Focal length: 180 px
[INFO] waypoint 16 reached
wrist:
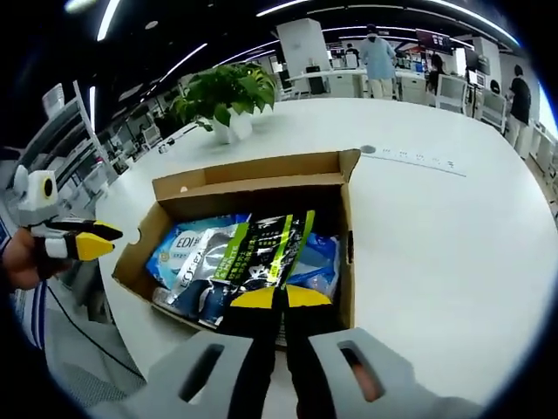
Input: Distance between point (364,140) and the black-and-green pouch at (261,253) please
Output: Approx. 15.6 inches.
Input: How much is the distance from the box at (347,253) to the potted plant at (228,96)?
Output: Approx. 21.5 inches.
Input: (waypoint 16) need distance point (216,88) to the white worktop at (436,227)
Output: Approx. 24.2 inches.
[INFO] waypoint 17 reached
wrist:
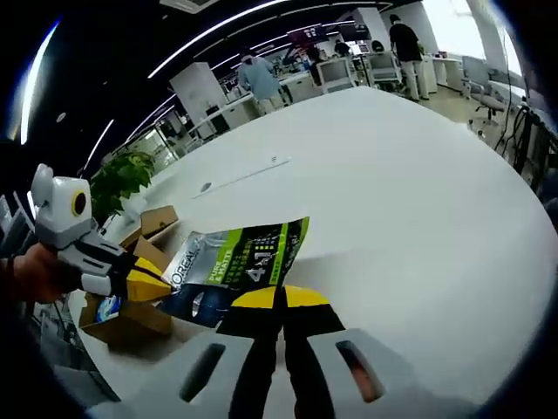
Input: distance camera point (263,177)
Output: Approx. 15.3 inches.
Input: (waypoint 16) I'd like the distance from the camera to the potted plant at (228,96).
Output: Approx. 18.6 inches.
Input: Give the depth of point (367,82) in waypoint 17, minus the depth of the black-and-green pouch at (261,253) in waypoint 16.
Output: 84.8 inches.
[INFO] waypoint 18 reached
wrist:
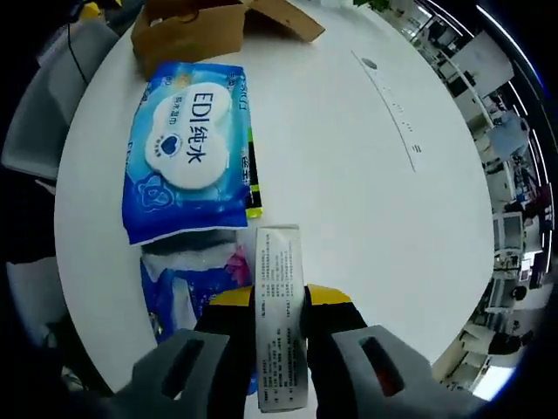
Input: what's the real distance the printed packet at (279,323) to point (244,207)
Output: Approx. 3.2 inches.
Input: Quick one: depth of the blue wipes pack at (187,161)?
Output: Approx. 4.9 inches.
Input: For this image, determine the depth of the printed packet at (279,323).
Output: Approx. 3.2 inches.
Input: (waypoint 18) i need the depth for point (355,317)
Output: Approx. 2.7 inches.
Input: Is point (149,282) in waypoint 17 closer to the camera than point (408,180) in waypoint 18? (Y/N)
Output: Y.
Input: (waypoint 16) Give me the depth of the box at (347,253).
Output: Approx. 5.2 inches.
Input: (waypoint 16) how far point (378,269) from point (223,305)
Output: Approx. 6.8 inches.
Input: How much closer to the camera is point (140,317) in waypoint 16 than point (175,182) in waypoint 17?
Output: 19.3 inches.
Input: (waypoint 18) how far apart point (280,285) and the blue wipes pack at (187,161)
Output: Approx. 4.3 inches.
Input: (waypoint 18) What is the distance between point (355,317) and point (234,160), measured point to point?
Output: Approx. 5.1 inches.
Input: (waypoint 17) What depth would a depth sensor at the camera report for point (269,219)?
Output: Approx. 11.2 inches.
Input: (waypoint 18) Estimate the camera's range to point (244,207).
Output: Approx. 5.1 inches.
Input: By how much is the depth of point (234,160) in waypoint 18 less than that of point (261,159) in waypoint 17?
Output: 12.8 inches.
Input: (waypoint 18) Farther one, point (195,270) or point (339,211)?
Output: Point (339,211).
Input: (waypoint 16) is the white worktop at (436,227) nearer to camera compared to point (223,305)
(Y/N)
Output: N.
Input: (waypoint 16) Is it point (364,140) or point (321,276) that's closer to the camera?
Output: Point (321,276).
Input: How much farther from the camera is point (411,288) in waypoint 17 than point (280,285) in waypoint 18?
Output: 1.5 inches.
